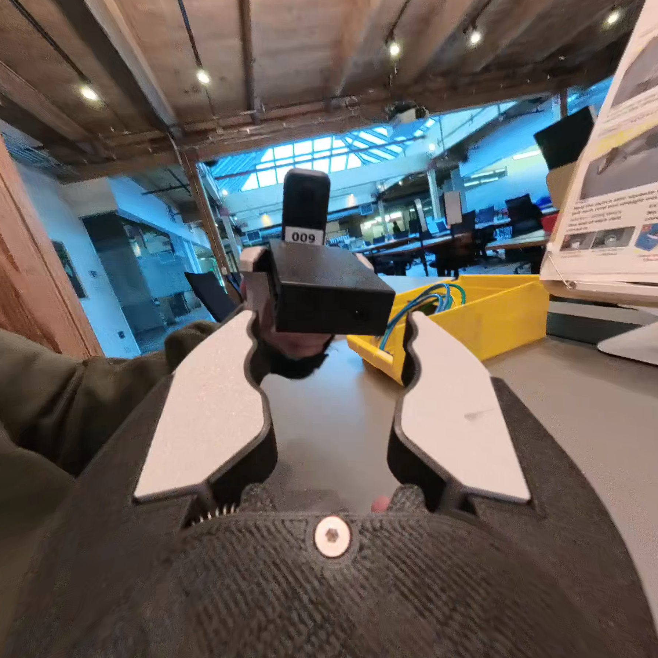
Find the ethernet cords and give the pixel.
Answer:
(422, 302)

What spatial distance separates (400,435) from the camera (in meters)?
0.072

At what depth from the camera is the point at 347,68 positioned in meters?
3.990

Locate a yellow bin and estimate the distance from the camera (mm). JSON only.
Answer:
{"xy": [495, 321], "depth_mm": 445}

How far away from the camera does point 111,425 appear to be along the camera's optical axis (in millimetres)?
329

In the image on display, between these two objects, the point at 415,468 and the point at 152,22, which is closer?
the point at 415,468

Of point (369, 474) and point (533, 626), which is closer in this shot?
point (533, 626)

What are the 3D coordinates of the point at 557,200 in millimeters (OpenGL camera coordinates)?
(1353, 756, -1731)

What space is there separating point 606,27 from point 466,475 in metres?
7.807

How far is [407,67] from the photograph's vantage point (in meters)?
4.581

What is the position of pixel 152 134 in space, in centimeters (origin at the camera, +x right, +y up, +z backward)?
(-265.0, 293.4, -452.4)

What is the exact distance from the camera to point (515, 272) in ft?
13.483

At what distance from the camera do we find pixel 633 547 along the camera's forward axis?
181mm

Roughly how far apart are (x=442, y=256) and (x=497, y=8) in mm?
3454

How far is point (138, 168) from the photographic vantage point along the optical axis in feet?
15.338

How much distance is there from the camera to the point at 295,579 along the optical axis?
45 millimetres

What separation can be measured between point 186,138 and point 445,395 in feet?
19.440

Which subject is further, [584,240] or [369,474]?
[584,240]

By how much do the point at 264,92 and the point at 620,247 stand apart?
555.8 cm
